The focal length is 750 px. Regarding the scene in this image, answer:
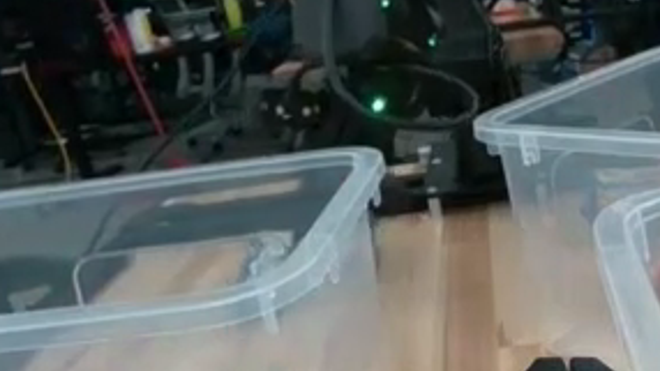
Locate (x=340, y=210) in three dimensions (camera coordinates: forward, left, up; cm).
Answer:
(32.7, -0.6, -1.1)

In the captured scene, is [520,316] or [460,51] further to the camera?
[460,51]

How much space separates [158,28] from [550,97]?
4387 mm

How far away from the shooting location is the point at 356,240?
0.338m

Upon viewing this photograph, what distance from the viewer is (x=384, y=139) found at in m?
0.588

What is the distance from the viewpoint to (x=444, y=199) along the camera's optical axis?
0.772 metres

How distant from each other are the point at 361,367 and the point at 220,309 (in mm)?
146

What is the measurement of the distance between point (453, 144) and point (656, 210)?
0.566 metres

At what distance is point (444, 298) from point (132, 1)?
441.6 centimetres

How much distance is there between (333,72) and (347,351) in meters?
0.244

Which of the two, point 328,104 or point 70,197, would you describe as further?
point 328,104

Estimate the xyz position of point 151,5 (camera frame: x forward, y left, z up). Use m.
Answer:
(4.645, 0.965, 1.001)

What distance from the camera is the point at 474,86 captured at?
709 millimetres

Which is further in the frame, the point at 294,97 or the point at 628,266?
the point at 294,97

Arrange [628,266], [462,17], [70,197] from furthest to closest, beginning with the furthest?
[462,17], [70,197], [628,266]

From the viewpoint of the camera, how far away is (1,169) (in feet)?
16.403

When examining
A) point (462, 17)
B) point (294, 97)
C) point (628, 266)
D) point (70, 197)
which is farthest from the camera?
point (462, 17)

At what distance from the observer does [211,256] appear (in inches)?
18.02

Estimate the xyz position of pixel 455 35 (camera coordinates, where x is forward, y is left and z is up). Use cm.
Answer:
(69.9, -11.8, 13.9)

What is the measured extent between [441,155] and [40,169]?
4474mm

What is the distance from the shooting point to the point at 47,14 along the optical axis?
15.192 feet

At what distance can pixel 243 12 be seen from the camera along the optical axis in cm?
469.9

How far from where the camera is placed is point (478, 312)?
0.537 meters
